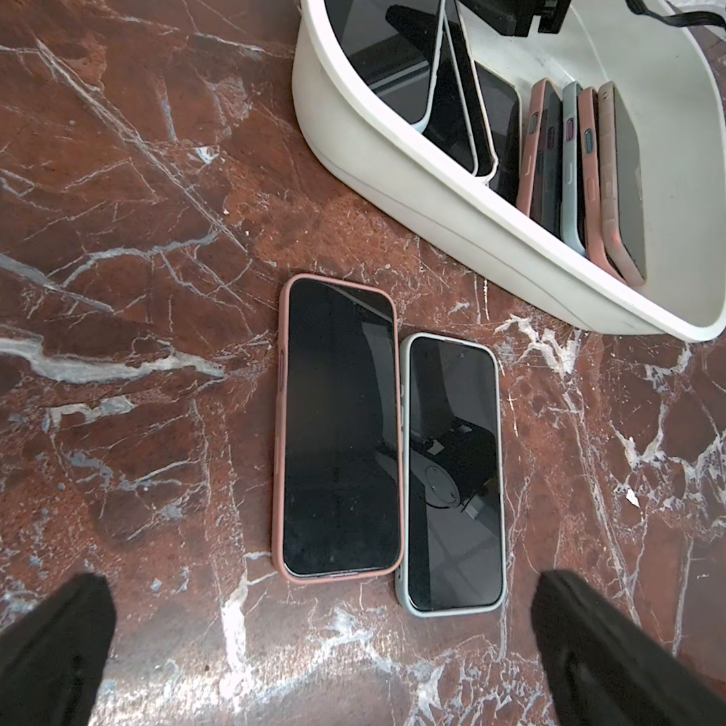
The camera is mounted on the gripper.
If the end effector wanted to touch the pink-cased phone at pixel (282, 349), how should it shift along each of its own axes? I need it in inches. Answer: The hand-frame displacement from the fingertips to the pink-cased phone at pixel (282, 349) is 0.8 in left, 0.8 in down and 5.8 in forward.
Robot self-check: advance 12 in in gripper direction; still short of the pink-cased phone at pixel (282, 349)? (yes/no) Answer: No
